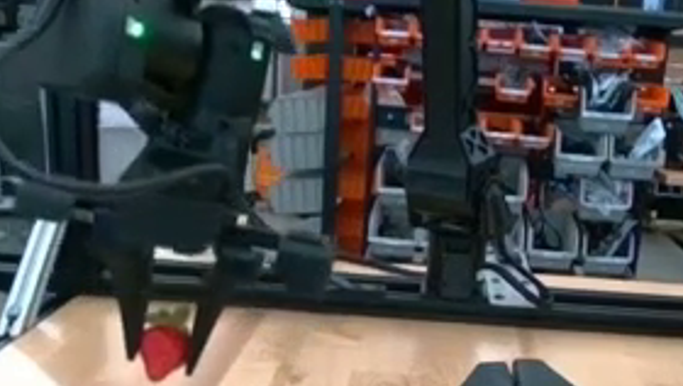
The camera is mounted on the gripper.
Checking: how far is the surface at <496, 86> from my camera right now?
It's roughly 228.4 cm from the lens.
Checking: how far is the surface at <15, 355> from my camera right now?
It's roughly 63.5 cm from the lens.
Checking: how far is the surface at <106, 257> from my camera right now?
It's roughly 46.9 cm from the lens.
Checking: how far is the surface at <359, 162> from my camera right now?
It's roughly 270.1 cm from the lens.
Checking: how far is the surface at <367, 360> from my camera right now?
It's roughly 64.1 cm from the lens.
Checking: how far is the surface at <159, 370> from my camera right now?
It's roughly 48.7 cm from the lens.
